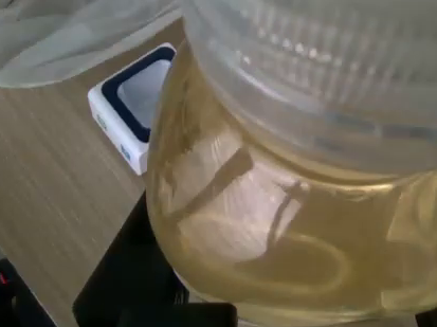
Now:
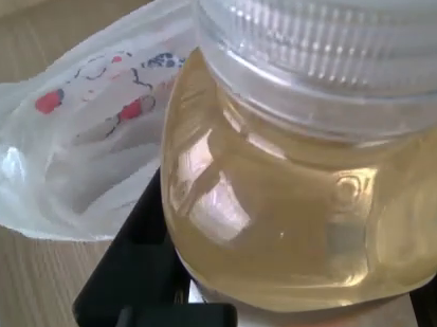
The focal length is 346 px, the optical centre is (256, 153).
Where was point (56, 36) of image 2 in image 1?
out of view
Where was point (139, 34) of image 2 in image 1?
out of view
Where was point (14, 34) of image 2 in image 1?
out of view
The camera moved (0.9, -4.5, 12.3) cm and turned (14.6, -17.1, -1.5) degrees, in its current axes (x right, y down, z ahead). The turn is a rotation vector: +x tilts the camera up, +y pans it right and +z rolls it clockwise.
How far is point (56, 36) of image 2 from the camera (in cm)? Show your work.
In image 1: out of view, so can't triangulate
Estimated depth ≈ 51.9 cm
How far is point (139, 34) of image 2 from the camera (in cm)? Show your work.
In image 1: out of view, so can't triangulate
Estimated depth ≈ 35.2 cm
